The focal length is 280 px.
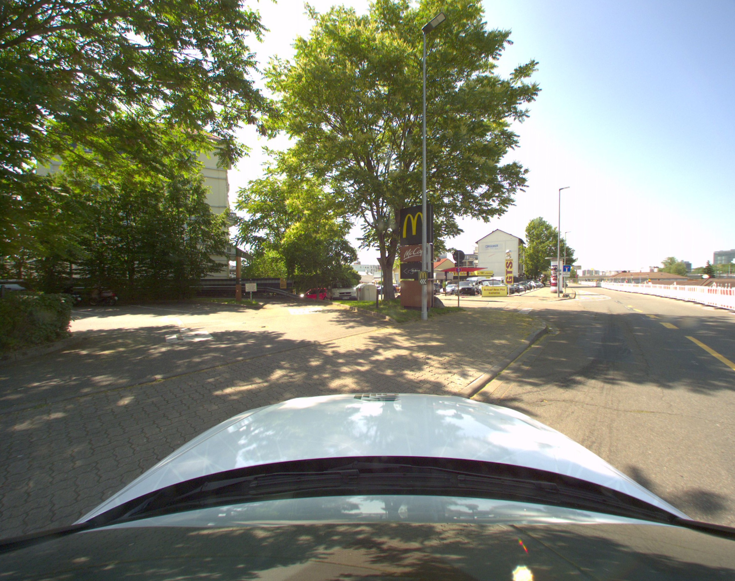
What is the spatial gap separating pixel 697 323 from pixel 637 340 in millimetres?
4718

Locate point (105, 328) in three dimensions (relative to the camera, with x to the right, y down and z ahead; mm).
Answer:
(-8485, 1229, 8728)

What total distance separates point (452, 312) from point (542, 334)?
4.11 meters

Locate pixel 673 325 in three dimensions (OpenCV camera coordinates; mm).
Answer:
(9702, 1174, 8875)

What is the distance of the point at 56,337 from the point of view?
19.9ft

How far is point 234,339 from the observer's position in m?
6.55

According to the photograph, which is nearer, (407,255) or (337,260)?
(407,255)

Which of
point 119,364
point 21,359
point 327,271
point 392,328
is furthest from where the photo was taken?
point 327,271

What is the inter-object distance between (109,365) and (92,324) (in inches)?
287

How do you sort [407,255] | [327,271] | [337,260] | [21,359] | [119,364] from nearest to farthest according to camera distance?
[119,364] < [21,359] < [407,255] < [327,271] < [337,260]

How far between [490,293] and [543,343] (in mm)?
22188

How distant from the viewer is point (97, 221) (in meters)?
6.29

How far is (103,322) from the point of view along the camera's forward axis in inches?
383

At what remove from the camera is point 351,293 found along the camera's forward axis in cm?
2006

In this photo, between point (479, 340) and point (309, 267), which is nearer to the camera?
point (479, 340)

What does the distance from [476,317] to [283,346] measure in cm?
761

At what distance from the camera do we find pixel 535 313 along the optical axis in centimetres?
1305

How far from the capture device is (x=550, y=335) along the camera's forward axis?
315 inches

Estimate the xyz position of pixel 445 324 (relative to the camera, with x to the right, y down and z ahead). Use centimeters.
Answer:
(231, 113, 877)

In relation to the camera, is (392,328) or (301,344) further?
(392,328)

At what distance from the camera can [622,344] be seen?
6644 mm

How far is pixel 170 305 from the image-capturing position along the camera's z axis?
51.0 feet

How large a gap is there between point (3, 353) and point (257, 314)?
23.5ft
